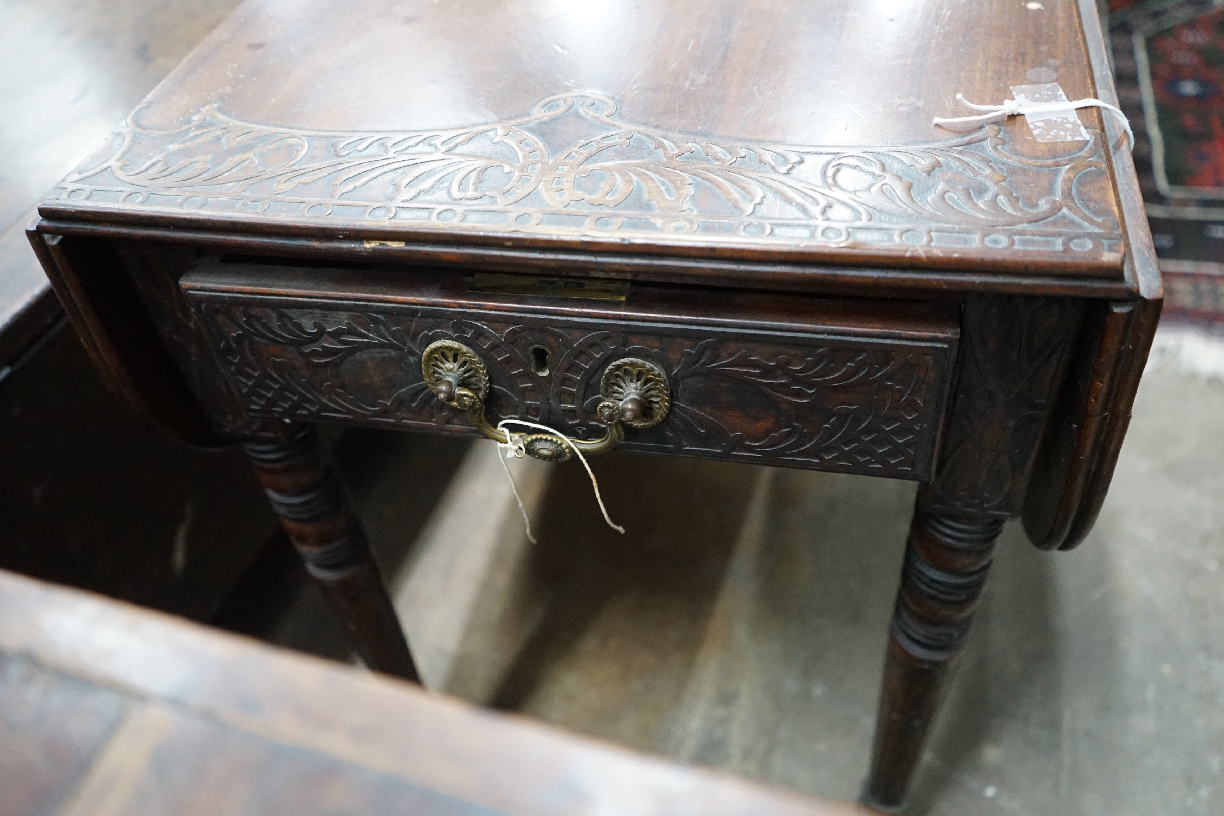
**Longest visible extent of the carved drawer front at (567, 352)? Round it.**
40 cm

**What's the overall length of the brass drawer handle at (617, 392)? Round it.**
13 cm

